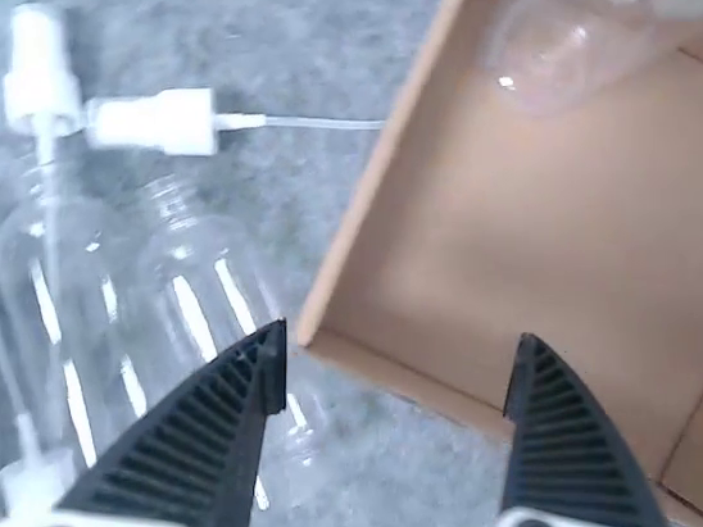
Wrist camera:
What's the length of the vector from point 101,44 to point 282,150?
[A] 38 mm
[B] 80 mm
[C] 172 mm
Answer: [B] 80 mm
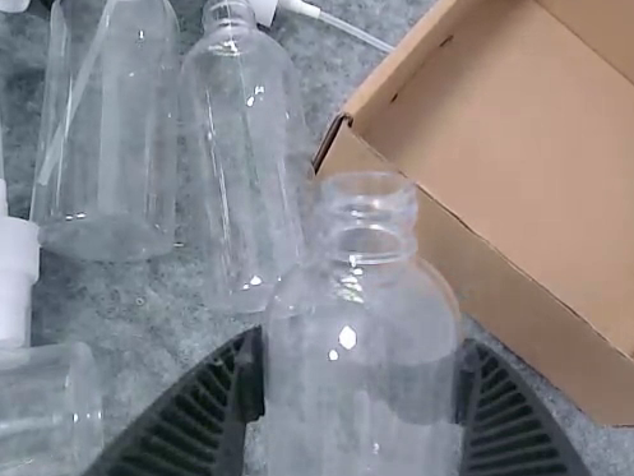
What's the length of the vector from point 186,206 to point 287,141?
[A] 91 mm
[B] 49 mm
[C] 166 mm
Answer: [B] 49 mm
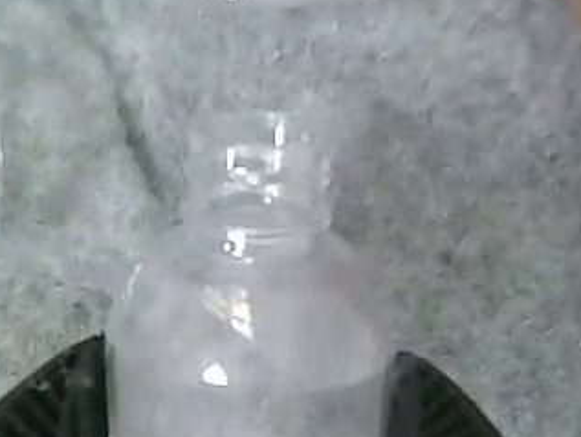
What's the length of the vector from point 372,259 to point 52,388?
[A] 97 mm
[B] 208 mm
Answer: [A] 97 mm
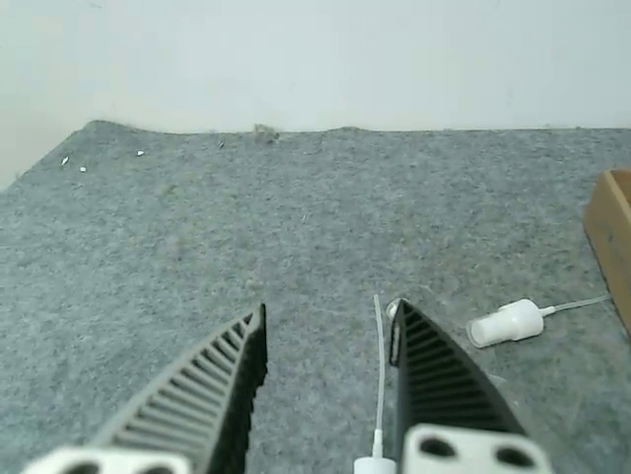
What's the length of the vector from point 178,422 to point 60,395?
[A] 142 mm
[B] 252 mm
Answer: [B] 252 mm
